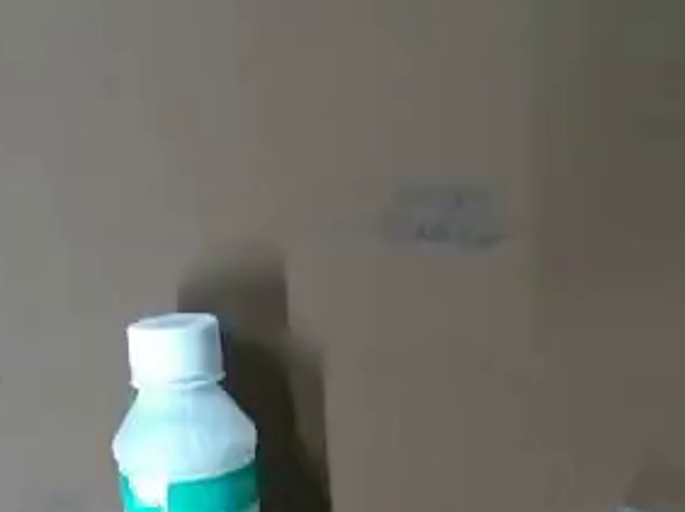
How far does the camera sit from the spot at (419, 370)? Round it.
The distance from the camera to the spot at (419, 370) is 0.32 m.
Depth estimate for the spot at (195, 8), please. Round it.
In this image, the depth of the spot at (195, 8) is roughly 0.30 m.
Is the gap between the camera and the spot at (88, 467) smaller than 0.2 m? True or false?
false
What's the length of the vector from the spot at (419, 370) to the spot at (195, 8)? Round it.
The segment joining the spot at (419, 370) and the spot at (195, 8) has a length of 0.14 m.
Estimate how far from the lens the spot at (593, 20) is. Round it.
The camera sees the spot at (593, 20) at a depth of 0.31 m.
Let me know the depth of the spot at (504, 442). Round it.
The camera sees the spot at (504, 442) at a depth of 0.33 m.
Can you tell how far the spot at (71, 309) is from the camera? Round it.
The range from the camera to the spot at (71, 309) is 0.31 m.
